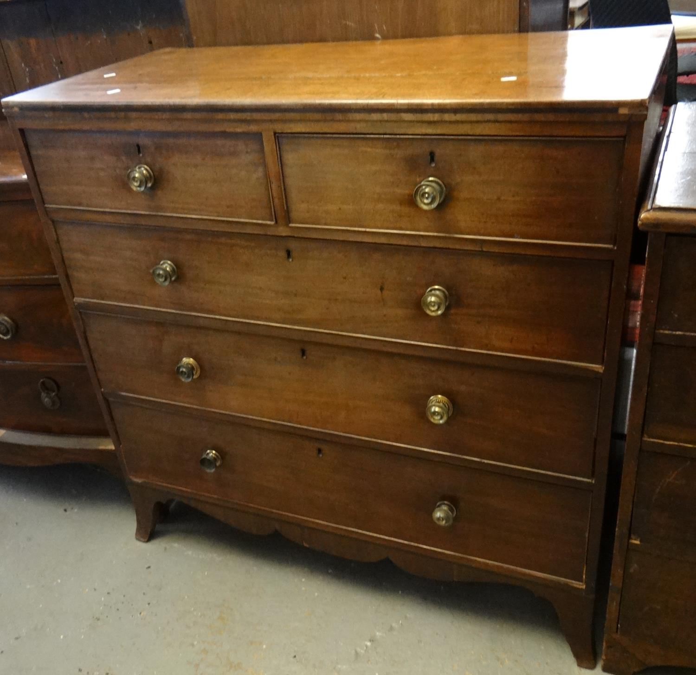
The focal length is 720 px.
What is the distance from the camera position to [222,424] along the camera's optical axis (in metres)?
1.39

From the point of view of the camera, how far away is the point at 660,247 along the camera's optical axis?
2.85ft

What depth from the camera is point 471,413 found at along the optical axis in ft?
3.75

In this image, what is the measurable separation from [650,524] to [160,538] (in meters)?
1.08

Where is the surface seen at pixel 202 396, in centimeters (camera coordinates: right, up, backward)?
(-28, -11, -137)

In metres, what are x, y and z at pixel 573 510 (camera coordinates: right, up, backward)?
(0.36, -0.28, -1.16)

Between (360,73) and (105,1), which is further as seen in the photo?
(105,1)

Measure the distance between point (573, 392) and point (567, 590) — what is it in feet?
1.34

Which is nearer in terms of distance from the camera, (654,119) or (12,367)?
(654,119)

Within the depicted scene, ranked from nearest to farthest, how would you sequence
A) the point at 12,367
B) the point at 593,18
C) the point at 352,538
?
the point at 352,538, the point at 12,367, the point at 593,18

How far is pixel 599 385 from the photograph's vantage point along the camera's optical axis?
1.03 metres

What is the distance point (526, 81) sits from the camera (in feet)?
3.13

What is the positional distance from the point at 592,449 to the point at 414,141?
530mm

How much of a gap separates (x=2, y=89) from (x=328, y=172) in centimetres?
116

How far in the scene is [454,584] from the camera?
148 cm

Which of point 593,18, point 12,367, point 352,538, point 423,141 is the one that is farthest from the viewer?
point 593,18

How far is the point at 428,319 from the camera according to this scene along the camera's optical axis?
3.56 feet

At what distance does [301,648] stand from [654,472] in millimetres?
749

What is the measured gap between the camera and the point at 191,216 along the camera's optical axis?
116 cm

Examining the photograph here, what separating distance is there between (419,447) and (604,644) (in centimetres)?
47

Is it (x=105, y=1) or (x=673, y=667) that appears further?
(x=105, y=1)

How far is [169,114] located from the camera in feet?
3.51

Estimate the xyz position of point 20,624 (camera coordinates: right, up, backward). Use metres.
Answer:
(-0.67, -0.59, -1.48)
